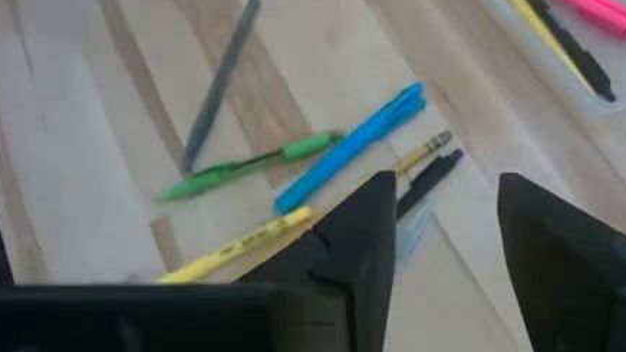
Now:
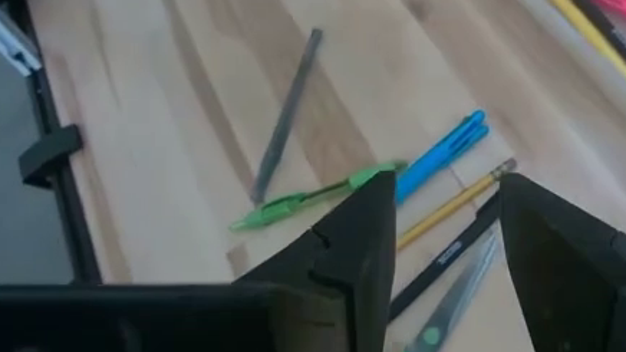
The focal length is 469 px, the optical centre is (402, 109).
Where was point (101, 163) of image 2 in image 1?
[8, 131]
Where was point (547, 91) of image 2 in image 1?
[484, 67]
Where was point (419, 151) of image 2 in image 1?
[355, 122]
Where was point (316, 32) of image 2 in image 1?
[254, 0]
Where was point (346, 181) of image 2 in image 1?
[280, 151]
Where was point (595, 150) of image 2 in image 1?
[526, 124]
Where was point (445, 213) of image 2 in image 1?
hidden
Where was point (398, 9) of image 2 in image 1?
out of view
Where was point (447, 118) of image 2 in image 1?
[385, 91]
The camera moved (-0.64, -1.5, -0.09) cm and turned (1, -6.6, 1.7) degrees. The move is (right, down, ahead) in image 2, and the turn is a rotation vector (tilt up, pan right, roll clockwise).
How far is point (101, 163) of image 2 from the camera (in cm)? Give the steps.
Match in image 1: (8, 131)
Lens distortion: too large to triangulate
Estimated depth ~ 40.3 cm
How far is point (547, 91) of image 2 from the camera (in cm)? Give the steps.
Match in image 1: (484, 67)
Lens distortion: small
With the camera's turn undone = (484, 67) rotated by (-1, 6.6, -1.7) degrees = (540, 71)
Shift in y = 71 - 91 = -20 px
Pixels from centre = 71 - 109 = -38 px
Depth = (focal length * move down - pixels from centre * move ahead) / shift = (469 * (-1.5) - (-38) * (-0.09)) / (-20) = (-703.5 - 3.42) / (-20) = -706.92 / (-20) = 35.3 cm
